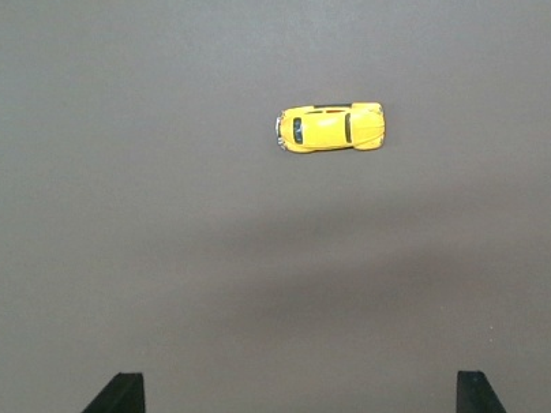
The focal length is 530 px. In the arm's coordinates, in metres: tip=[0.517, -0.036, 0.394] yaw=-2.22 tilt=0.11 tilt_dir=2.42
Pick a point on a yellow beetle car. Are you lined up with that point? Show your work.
Yellow beetle car: at (321, 127)
Spot straight below the gripper: (329, 163)
Gap right in the picture ≈ -0.006 m
Gap up in the picture ≈ 0.042 m
Picture right, in the arm's axes = (cos(yaw), sin(yaw)) = (cos(-2.22), sin(-2.22)) = (-0.605, -0.797)
Picture up, in the arm's axes = (-sin(yaw), cos(yaw)) = (0.797, -0.605)
Move = gap right × picture right + gap up × picture up = -0.006 × (-0.605, -0.797) + 0.042 × (0.797, -0.605) = (0.037, -0.021) m
Target = tip + move = (0.517, -0.036) + (0.037, -0.021) = (0.554, -0.057) m
Length of the move = √(0.037² + (-0.021)²) = 0.043 m
Lined up (within 0.02 m)? 0.043 ≥ 0.02, so no
